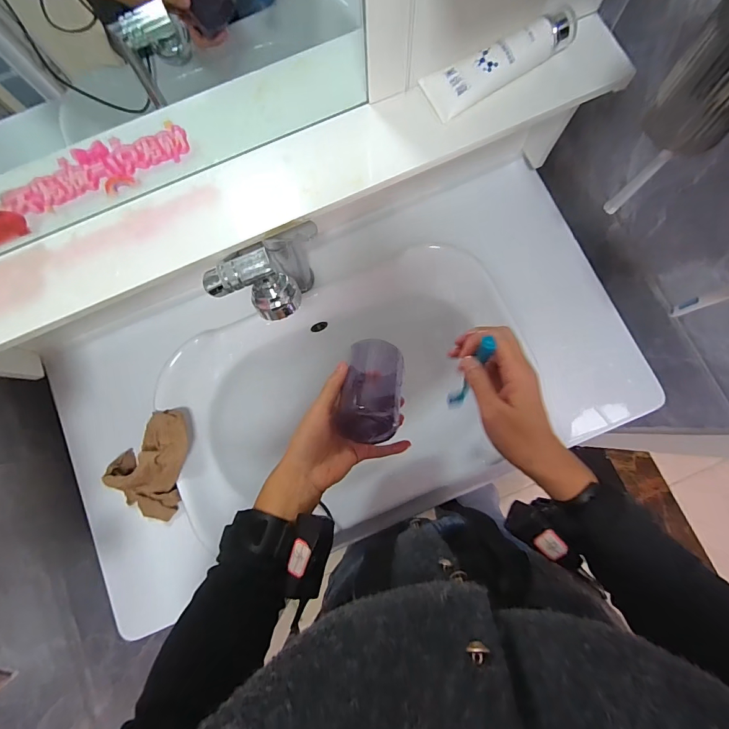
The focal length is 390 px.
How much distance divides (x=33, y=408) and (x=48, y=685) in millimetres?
384

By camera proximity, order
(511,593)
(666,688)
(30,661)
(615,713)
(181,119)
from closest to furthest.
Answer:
(615,713), (666,688), (511,593), (181,119), (30,661)

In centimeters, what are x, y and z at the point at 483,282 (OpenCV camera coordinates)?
(17.8, -12.2, 59.0)

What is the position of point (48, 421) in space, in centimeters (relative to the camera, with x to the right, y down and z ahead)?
(-52.0, 9.3, 64.7)

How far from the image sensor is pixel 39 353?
619mm

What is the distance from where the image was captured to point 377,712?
0.203 meters

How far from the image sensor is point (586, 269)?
2.050 ft

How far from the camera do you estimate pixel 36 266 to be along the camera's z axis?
424mm

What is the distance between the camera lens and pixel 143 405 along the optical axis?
0.658 m

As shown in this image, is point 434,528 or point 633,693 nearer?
point 633,693

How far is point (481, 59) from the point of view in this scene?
41.0cm

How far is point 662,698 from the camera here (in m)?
0.202

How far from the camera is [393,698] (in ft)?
0.687

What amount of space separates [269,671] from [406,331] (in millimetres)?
493

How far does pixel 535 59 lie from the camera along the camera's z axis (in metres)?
0.417

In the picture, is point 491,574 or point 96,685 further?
point 96,685

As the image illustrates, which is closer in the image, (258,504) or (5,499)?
(258,504)

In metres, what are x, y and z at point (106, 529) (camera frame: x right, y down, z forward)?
(-0.385, 0.246, 0.588)

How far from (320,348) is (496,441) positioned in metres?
0.387

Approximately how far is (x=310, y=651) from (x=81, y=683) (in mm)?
530

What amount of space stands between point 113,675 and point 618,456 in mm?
1421

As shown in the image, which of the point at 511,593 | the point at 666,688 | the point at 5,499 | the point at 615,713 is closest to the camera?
the point at 615,713

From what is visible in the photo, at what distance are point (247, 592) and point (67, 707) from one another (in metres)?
0.393
